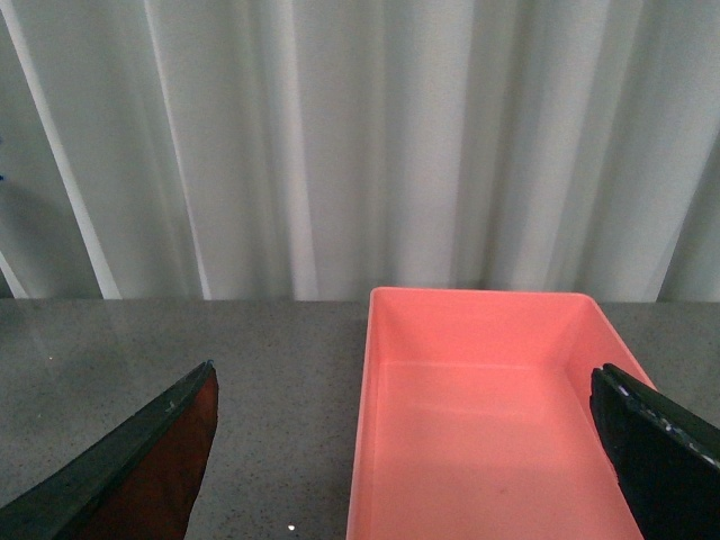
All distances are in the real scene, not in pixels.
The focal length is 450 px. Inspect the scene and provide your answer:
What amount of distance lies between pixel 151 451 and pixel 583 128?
1.956 feet

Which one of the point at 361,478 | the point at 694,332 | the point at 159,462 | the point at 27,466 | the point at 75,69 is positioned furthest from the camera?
the point at 694,332

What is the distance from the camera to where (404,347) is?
0.55 m

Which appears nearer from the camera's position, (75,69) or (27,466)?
(27,466)

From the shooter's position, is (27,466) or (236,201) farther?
(236,201)

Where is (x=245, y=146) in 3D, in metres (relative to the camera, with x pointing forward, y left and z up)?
(0.601, 0.154, 0.173)

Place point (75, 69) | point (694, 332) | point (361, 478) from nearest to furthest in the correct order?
point (361, 478)
point (75, 69)
point (694, 332)

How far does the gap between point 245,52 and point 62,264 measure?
0.44 metres

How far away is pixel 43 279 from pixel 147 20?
436mm

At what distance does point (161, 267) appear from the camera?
70.2cm

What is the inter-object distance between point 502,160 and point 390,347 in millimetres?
287

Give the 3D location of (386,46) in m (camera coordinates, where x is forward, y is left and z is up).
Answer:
(0.527, -0.031, 0.271)

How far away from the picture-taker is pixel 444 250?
0.64 m

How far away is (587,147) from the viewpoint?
1.842ft

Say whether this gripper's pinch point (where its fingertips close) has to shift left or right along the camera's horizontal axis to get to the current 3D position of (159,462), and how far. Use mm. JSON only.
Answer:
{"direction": "left", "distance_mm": 43}

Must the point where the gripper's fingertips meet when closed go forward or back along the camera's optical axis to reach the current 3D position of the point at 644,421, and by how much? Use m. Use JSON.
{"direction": "back", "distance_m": 0.019}

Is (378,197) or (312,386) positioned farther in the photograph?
(378,197)

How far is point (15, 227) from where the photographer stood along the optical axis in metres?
0.64

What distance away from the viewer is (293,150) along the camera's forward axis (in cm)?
57.4

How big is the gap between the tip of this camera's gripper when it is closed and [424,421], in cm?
39.6

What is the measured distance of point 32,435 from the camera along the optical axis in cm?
46.2

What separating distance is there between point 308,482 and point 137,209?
46.2cm

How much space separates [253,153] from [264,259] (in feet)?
0.54

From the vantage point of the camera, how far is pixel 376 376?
493mm

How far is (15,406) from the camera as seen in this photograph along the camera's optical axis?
1.632ft

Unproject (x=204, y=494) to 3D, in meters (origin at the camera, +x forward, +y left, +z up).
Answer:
(0.401, 0.141, -0.197)

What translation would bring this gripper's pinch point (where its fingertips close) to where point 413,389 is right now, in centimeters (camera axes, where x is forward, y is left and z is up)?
(40.8, -5.2, -10.7)
